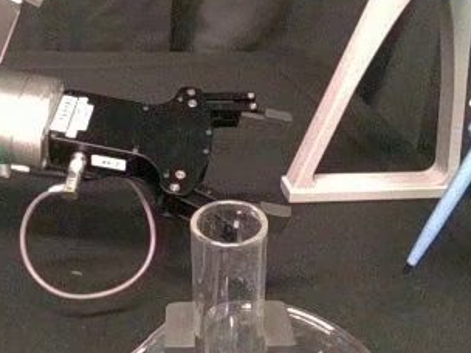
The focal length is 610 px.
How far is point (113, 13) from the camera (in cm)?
78.2
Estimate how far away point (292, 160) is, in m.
0.59
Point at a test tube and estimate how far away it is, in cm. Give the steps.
Position in the image: (230, 293)
Edges: (192, 323), (264, 321)
Size in pixels = √((264 - 192)² + (323 - 321)²) = 72 px
Physical size ≈ 1.6 cm
Depth = focal length · physical size / size in pixels = 610 · 1.6 / 72 = 13.6 cm
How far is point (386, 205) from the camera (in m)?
0.54
